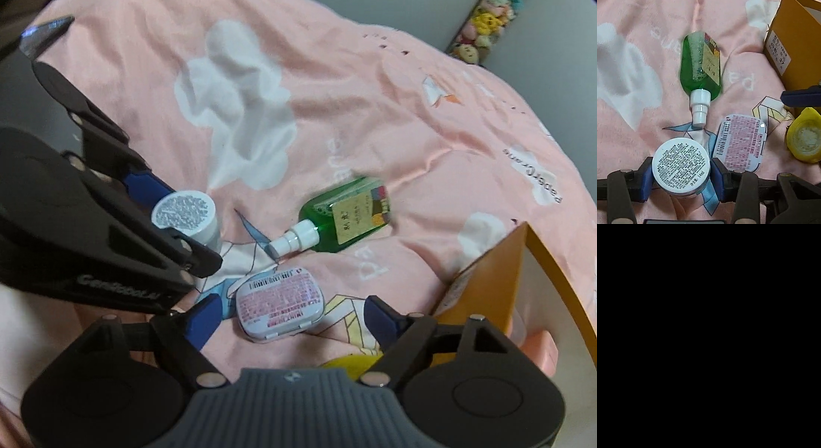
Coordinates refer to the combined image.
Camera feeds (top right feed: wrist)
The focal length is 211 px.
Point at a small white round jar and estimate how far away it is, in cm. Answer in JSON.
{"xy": [680, 167], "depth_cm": 13.1}
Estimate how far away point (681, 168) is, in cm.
13.1
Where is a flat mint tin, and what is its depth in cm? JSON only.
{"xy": [740, 143], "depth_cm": 19.8}
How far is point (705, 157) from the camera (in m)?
0.13
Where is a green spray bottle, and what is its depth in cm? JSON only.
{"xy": [702, 62], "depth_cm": 22.4}
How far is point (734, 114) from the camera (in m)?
0.21
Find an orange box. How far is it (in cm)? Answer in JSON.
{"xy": [811, 56], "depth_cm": 21.2}
